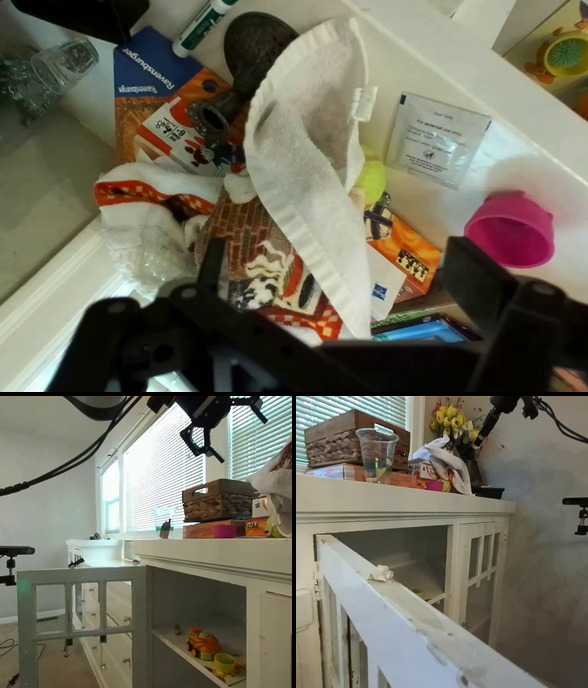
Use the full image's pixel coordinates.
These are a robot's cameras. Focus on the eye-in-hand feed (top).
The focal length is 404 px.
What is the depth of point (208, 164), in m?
0.353
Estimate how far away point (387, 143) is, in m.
0.348
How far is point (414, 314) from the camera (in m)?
0.407
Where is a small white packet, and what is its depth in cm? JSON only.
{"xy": [437, 139], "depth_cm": 31.3}
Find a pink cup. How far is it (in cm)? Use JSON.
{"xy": [511, 229], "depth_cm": 31.9}
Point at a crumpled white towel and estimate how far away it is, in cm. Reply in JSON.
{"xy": [298, 133], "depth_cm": 28.3}
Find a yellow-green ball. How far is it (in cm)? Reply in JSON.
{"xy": [372, 177], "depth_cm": 32.6}
